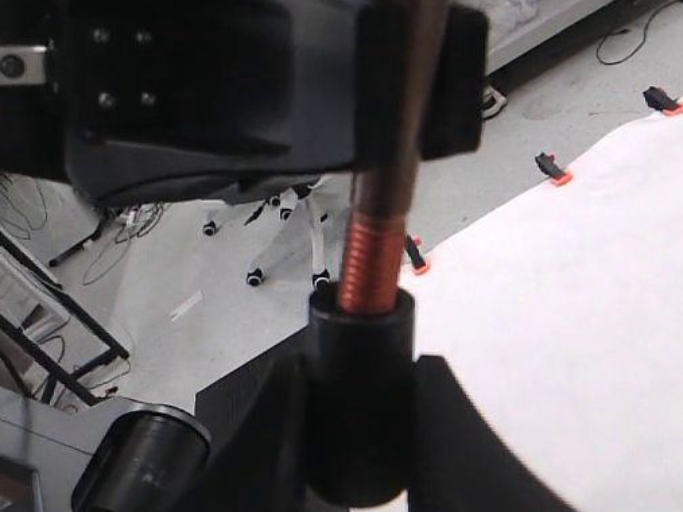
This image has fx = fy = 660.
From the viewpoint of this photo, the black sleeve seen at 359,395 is 103 mm away.
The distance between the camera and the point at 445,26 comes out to 87 mm.
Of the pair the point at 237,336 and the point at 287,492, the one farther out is the point at 237,336.
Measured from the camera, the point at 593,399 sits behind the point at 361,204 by 374 mm.
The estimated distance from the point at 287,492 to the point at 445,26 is 62 mm.
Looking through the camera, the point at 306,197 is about 2514 mm away.
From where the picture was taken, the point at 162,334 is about 2634 mm away.
